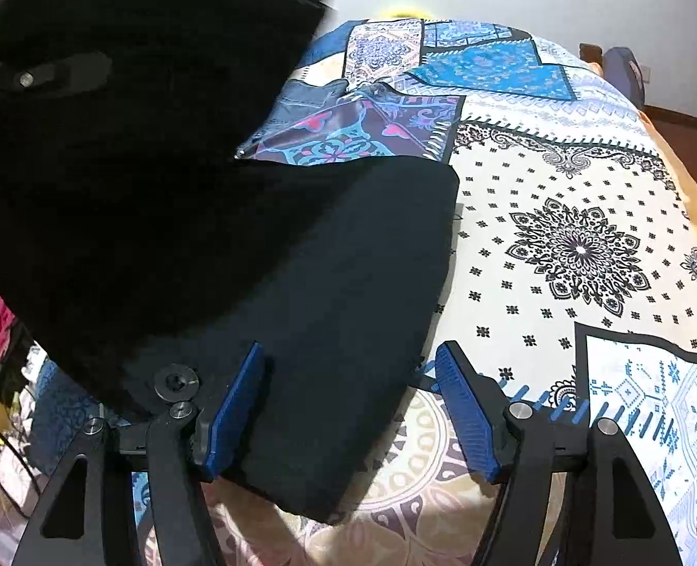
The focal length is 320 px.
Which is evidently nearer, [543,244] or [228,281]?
[228,281]

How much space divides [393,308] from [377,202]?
6.9 centimetres

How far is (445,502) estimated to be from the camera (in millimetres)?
81

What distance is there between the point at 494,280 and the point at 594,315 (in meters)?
0.06

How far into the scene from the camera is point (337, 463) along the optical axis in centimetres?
8.7

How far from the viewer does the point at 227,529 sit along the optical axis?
0.08m

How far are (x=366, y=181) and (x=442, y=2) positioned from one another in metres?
1.43

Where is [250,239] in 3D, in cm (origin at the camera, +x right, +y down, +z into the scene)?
(-5.2, -2.3, 16.5)

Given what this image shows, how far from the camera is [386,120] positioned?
0.30m

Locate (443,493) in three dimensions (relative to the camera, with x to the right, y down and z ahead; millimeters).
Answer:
(30, 67, 83)

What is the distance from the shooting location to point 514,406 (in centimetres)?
7.2

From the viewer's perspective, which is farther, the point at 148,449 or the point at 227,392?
the point at 227,392

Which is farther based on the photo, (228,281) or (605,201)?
(605,201)

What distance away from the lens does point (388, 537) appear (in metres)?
0.07

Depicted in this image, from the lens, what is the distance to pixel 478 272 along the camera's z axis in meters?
0.16

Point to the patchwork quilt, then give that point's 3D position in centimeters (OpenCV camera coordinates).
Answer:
[578, 247], at (14.8, -2.1, 16.8)

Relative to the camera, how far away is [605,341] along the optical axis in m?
0.12
